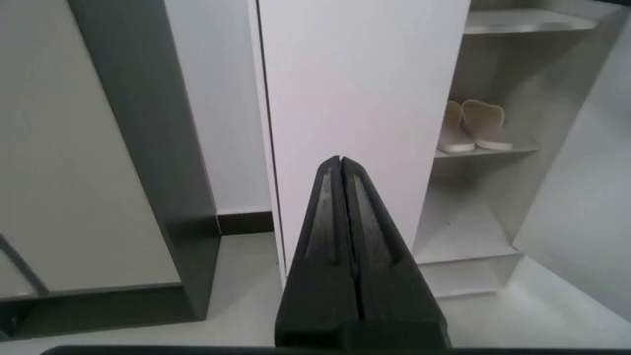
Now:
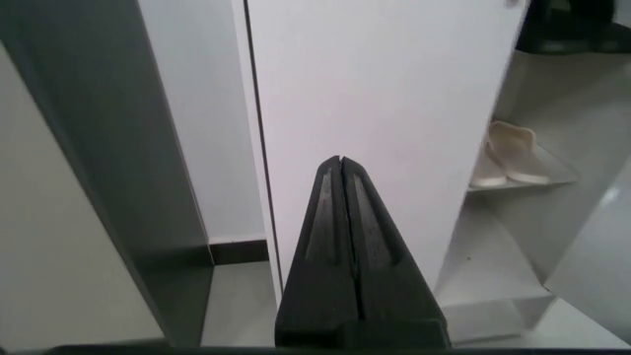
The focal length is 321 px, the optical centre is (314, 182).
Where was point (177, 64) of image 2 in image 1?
[192, 50]
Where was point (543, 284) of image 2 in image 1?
[511, 244]
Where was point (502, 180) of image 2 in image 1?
[470, 147]
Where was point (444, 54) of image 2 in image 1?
[409, 34]
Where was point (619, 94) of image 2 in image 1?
[566, 72]
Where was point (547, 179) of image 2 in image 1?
[511, 146]
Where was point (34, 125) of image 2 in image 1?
[89, 90]
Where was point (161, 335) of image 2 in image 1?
[178, 283]
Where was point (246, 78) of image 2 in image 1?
[255, 52]
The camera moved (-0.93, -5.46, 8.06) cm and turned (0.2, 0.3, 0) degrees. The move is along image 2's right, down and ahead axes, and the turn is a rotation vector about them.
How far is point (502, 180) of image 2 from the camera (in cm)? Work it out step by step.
Match in image 1: (470, 147)
Lens distortion: small
Without the rotation = (470, 147) rotated by (-0.2, -0.3, 0) degrees = (468, 148)
Parallax in x = 468 - 502 = -34 px
Pixels from centre = 468 - 314 = 154 px
Depth = (focal length * move right - pixels from centre * move ahead) / parallax = (321 * (-0.93) - 154 * 8.06) / (-34) = (-298.53 - 1241.24) / (-34) = -1539.77 / (-34) = 45.3 cm
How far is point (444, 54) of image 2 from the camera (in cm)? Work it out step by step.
Match in image 1: (409, 34)
Lens distortion: small
Without the rotation = (409, 34) rotated by (-0.2, -0.3, 0) degrees = (407, 36)
Parallax in x = 407 - 444 = -37 px
Pixels from centre = 407 - 314 = 93 px
Depth = (focal length * move right - pixels from centre * move ahead) / parallax = (321 * (-0.93) - 93 * 8.06) / (-37) = (-298.53 - 749.58) / (-37) = -1048.11 / (-37) = 28.3 cm
